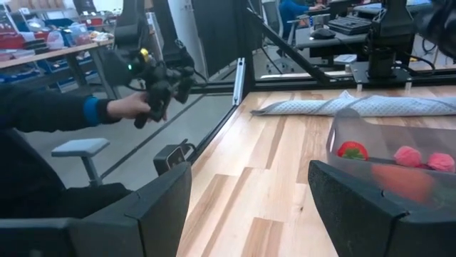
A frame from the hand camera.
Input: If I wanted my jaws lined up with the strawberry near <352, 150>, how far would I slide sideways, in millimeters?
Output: 163 mm right
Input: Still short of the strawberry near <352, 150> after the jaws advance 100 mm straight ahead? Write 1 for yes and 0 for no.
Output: 1
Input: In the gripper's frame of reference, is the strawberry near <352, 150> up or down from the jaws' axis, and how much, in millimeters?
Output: 85 mm down
